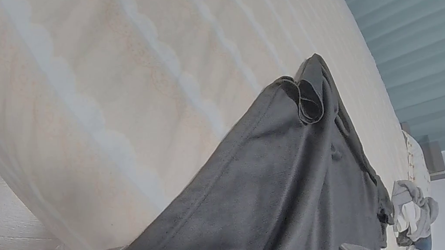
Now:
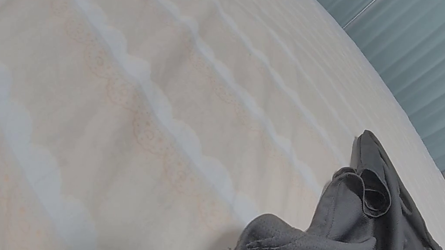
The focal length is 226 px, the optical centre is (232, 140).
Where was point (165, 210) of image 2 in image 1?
[126, 73]
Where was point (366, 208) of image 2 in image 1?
[302, 114]
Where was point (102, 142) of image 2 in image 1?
[82, 23]
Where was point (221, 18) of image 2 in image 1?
out of view
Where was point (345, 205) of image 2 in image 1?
[280, 106]
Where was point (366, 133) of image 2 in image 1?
[315, 55]
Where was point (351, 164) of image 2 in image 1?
[293, 76]
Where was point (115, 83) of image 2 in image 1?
out of view
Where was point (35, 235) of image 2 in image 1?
[31, 84]
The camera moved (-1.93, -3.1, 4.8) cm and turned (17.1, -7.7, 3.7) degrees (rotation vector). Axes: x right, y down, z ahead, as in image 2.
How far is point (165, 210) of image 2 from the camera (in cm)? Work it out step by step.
Match in image 1: (126, 73)
Lens distortion: too large to triangulate
Depth by eye ~ 10.6 cm
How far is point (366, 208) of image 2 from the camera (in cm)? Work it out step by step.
Match in image 1: (302, 114)
Lens distortion: too large to triangulate
Depth by eye ~ 21.1 cm
